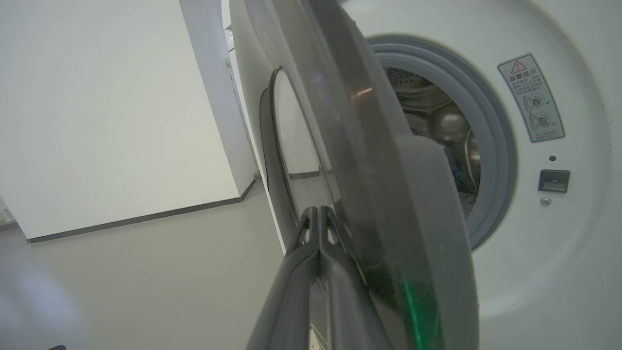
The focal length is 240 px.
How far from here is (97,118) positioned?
54.08 inches

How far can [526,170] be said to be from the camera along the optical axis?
21.6 cm

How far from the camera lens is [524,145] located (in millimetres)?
210

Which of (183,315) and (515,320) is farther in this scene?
(183,315)

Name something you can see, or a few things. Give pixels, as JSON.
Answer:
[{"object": "dark baseboard", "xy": [121, 223]}, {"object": "door", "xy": [369, 145]}]

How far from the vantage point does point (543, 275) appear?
0.752 ft

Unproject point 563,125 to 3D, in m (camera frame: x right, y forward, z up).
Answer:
(0.205, 0.186, 0.040)

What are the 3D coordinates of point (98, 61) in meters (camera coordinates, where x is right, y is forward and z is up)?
(-1.173, 1.281, 0.624)

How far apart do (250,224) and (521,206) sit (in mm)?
1130

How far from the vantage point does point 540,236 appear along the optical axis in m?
0.225

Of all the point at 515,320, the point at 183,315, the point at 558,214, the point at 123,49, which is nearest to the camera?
the point at 558,214

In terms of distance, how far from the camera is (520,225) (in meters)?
0.236

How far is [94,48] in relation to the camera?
4.136ft

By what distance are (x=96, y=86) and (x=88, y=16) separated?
366 mm

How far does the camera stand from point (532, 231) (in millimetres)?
229

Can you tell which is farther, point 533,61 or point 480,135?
point 480,135

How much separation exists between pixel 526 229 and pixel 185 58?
157.1cm

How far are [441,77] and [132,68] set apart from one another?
1.616m
